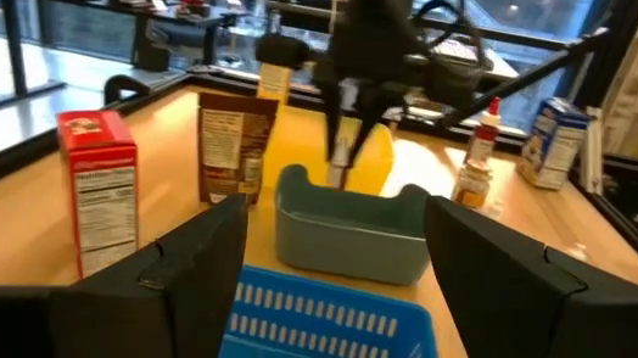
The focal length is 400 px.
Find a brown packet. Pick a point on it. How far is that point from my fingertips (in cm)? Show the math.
Where the fingertips would meet: at (334, 212), depth ~ 11.0 cm
Brown packet: at (236, 118), depth ~ 39.0 cm
Ahead = object depth - fingertip depth = 39.0 - 11.0 = 28.0 cm
Right of the fingertips ~ -7.1 cm
Down from the fingertips ~ -4.3 cm
Distance = sqrt(ahead**2 + right**2 + down**2) = sqrt(28.0**2 + (-7.1)**2 + (-4.3)**2) = 29.2 cm
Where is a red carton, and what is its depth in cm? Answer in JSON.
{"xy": [98, 144], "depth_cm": 25.3}
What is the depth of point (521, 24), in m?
2.997
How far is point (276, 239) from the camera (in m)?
0.356
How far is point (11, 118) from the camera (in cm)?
240.3
